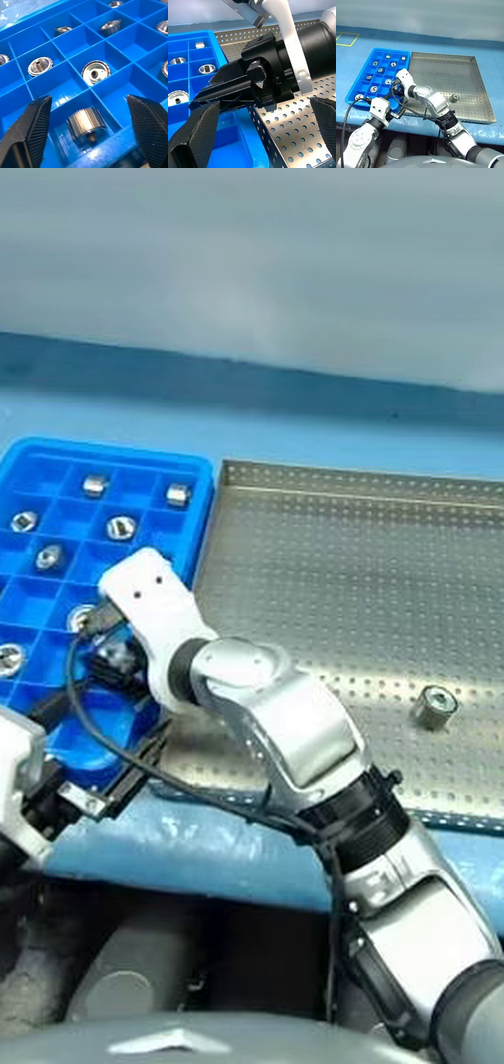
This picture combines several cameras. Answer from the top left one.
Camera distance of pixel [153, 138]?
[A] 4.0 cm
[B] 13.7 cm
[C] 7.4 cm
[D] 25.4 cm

[C] 7.4 cm

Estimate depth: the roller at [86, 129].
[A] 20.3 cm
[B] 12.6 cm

[B] 12.6 cm

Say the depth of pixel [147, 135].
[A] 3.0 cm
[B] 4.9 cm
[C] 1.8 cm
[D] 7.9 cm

[D] 7.9 cm

